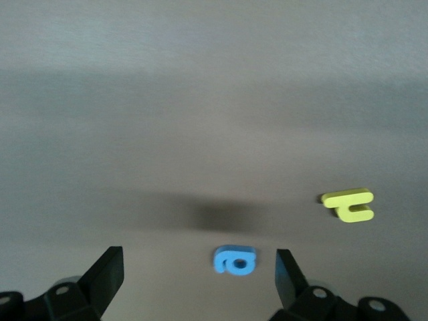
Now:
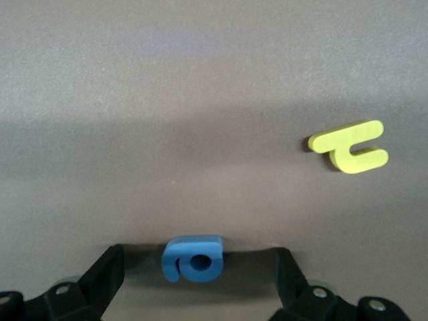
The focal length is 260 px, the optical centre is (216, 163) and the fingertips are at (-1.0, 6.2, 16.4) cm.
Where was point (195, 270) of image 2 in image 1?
[236, 268]
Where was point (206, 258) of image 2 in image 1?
[244, 261]
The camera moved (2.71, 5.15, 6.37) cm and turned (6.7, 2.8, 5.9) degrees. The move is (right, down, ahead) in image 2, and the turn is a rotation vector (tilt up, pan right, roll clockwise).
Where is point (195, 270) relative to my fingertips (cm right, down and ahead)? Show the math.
Same point in image 1: (236, 268)
Lens distortion: small
Corrected for the turn = (236, 268) rotated by (-6.7, -2.8, -5.9) degrees = (237, 303)
Disparity in x = 237 − 195 = 42 px
Pixels from centre = 237 − 216 = 21 px
Depth = (focal length × move right − pixels from centre × move ahead) / disparity = (260 × 2.71 − 21 × 6.37) / 42 = (704.6 − 133.77) / 42 = 570.83 / 42 = 13.6 cm
Right of the camera = (x − centre x) × depth / focal length = (195 − 216) × 13.6 / 260 = -1.1 cm
Down from the camera = (y − centre y) × depth / focal length = (270 − 163) × 13.6 / 260 = 5.6 cm
Offset = (right, down, depth) − fingertips = (-1.1, 5.6, 13.6) − (-1.0, 6.2, 16.4) = (-0.1, -0.6, -2.8) cm
Would the fingertips close on that exact spot? maybe
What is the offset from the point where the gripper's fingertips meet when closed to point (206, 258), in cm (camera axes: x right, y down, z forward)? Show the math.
Same point in image 1: (244, 261)
Lens distortion: small
Corrected for the turn = (244, 261) rotated by (-6.7, -2.8, -5.9) degrees = (244, 294)
Disparity in x = 244 − 206 = 38 px
Pixels from centre = 244 − 216 = 28 px
Depth = (focal length × move right − pixels from centre × move ahead) / disparity = (260 × 2.71 − 28 × 6.37) / 38 = (704.6 − 178.36) / 38 = 526.24 / 38 = 13.8 cm
Right of the camera = (x − centre x) × depth / focal length = (206 − 216) × 13.8 / 260 = -0.5 cm
Down from the camera = (y − centre y) × depth / focal length = (258 − 163) × 13.8 / 260 = 5.0 cm
Offset = (right, down, depth) − fingertips = (-0.5, 5.0, 13.8) − (-1.0, 6.2, 16.4) = (0.5, -1.2, -2.6) cm
Would the fingertips close on that exact spot? maybe
